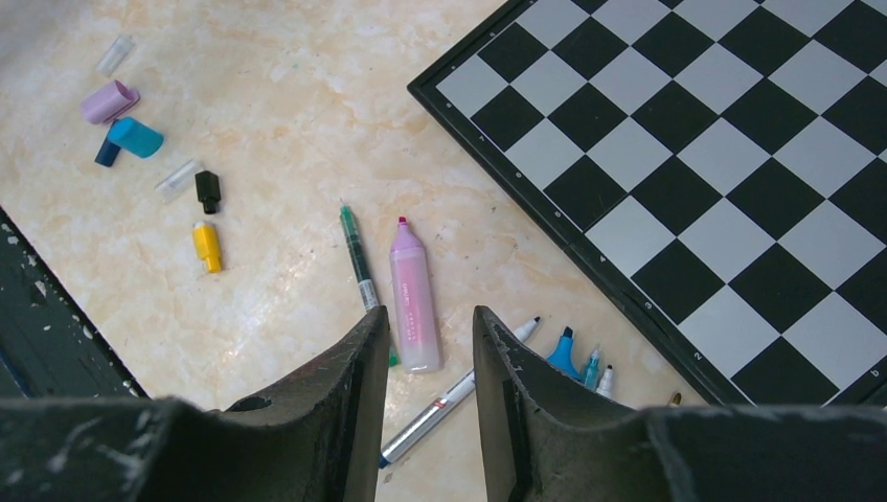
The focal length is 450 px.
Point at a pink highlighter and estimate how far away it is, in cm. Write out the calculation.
Pixel: (414, 309)
Edge pixels: (402, 216), (422, 371)
Size in the image = √((422 - 402)² + (371 - 216)²) = 156 px
Actual size ≈ 10.2 cm
Distance from the camera = focal length × actual size / size in the image = 450 × 10.2 / 156 = 29.4 cm
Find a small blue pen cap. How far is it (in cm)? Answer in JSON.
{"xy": [134, 136], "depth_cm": 35.7}
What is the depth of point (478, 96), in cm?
30.3
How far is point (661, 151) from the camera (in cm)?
26.8
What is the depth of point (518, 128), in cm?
29.2
